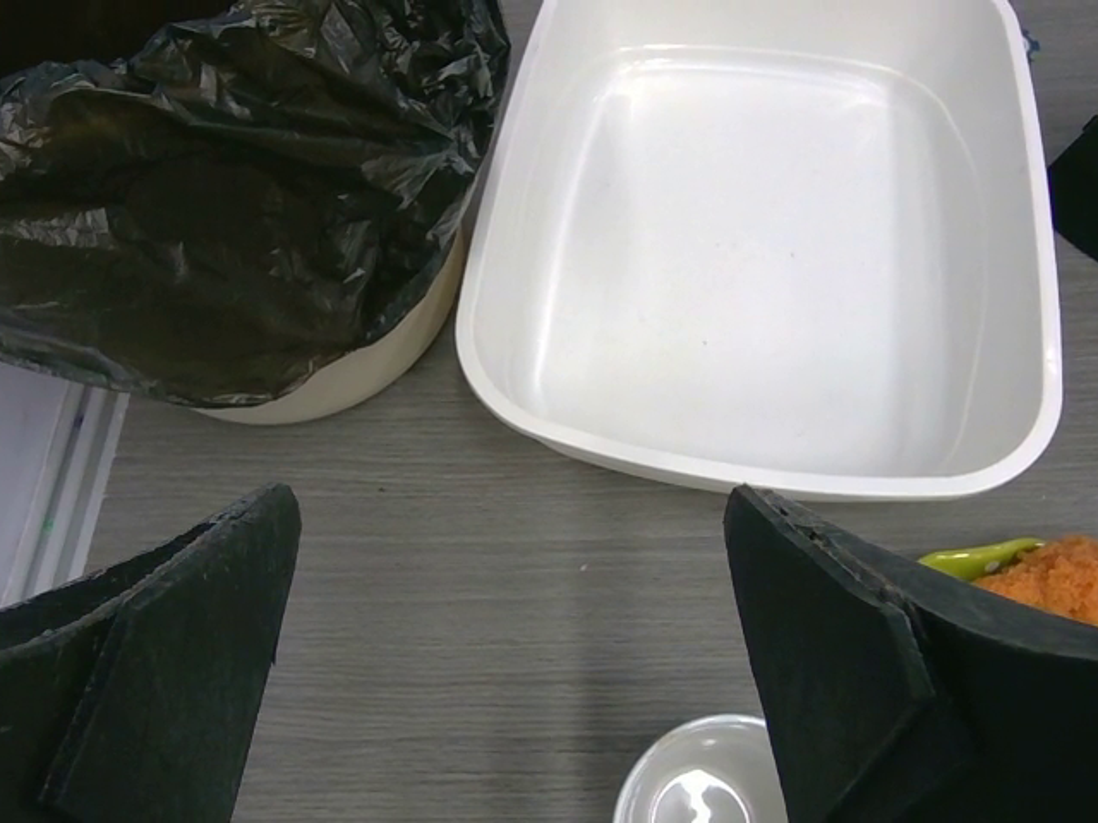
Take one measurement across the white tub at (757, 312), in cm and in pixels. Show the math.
Real size ≈ 27.7 cm
Opposite edges: (474, 249), (1052, 249)
Apparent size = 1052 - 474 = 578 px
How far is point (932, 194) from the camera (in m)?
0.455
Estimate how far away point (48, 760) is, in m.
0.069
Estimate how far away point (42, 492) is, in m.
0.455
